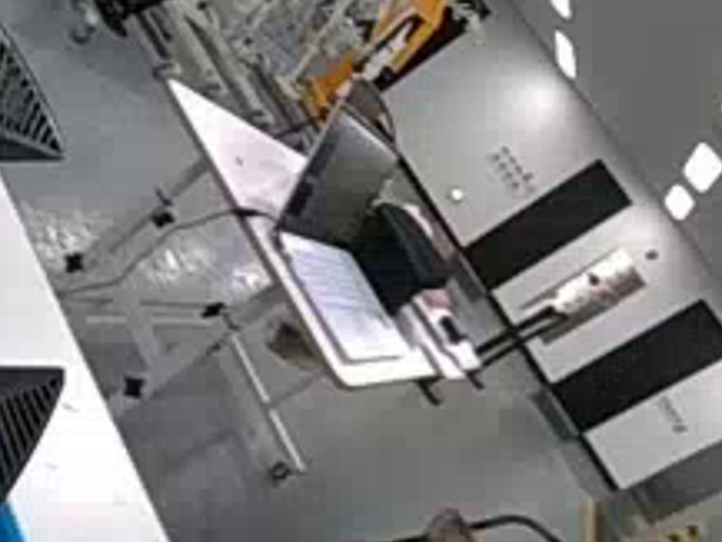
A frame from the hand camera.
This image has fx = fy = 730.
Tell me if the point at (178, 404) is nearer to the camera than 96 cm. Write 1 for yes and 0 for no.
0
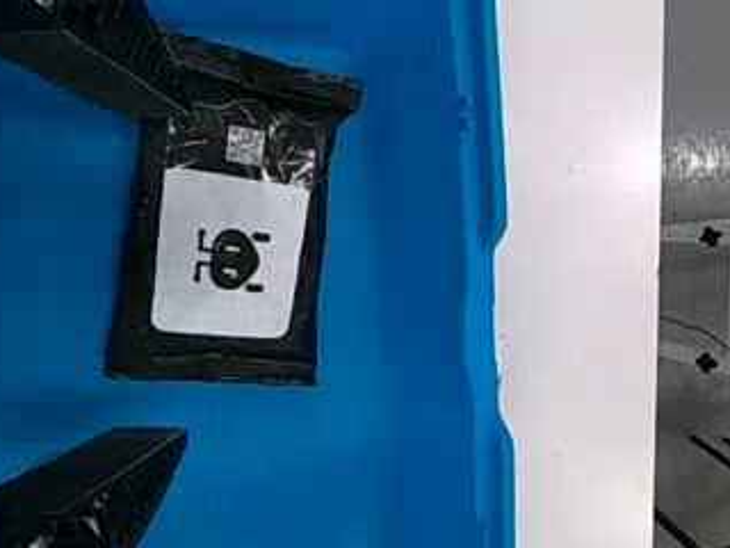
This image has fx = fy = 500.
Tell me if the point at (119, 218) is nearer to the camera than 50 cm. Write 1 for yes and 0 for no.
1
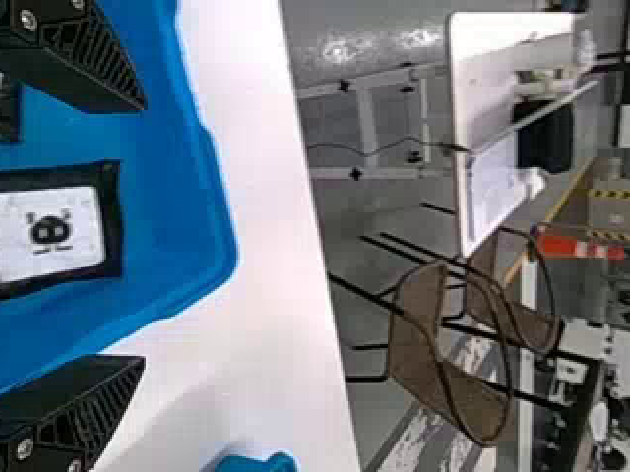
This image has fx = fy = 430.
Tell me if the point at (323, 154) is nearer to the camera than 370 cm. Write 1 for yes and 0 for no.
1
